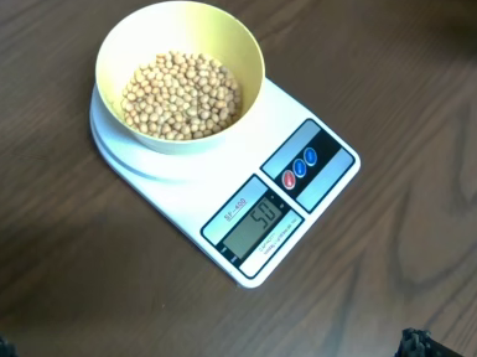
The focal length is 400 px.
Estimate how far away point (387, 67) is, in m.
0.393
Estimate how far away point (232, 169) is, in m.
0.323
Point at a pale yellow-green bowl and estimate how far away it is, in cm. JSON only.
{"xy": [187, 26], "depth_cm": 31.5}
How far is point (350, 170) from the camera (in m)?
0.337
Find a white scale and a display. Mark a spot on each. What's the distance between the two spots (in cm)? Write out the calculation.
White scale: at (243, 193), depth ≈ 32.0 cm
Display: at (262, 217), depth ≈ 31.7 cm
Offset in the image plane ≈ 2.4 cm
Depth offset = 32.0 - 31.7 = 0.3 cm
Distance = √(offset in the image plane² + depth offset²) = √(2.4² + 0.3²) = 2.4 cm
